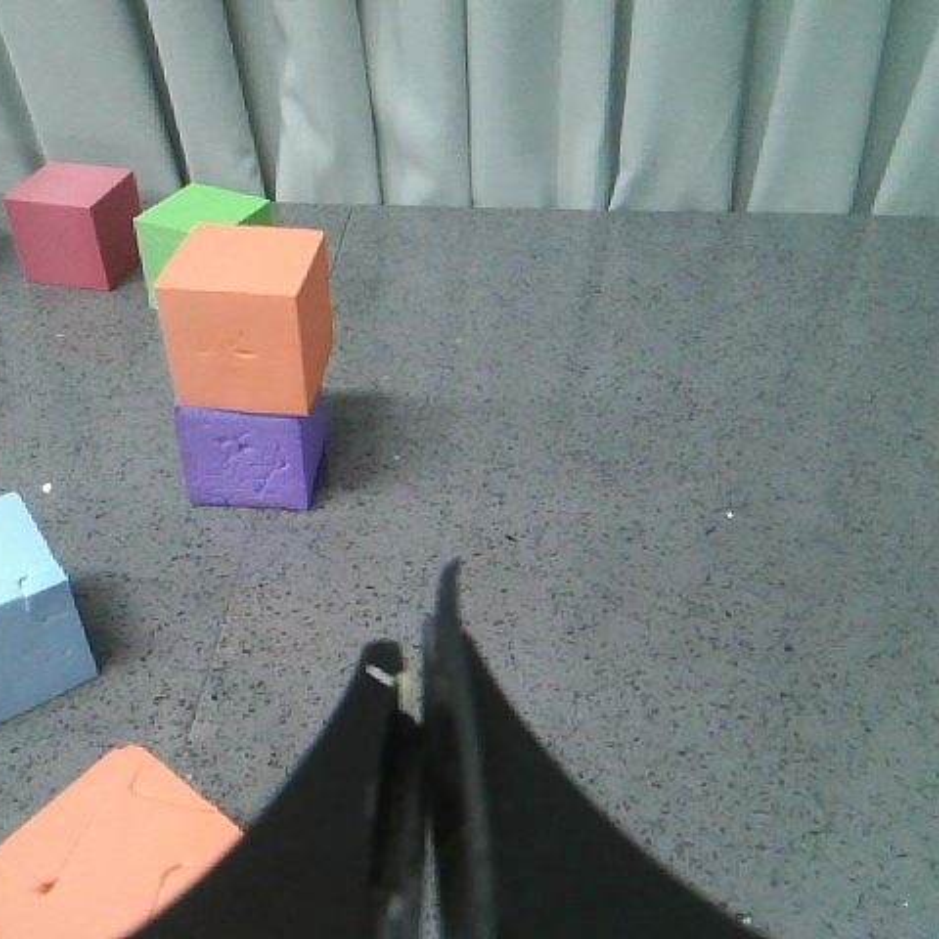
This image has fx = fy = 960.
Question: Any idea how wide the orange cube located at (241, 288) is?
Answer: 7.8 cm, roughly.

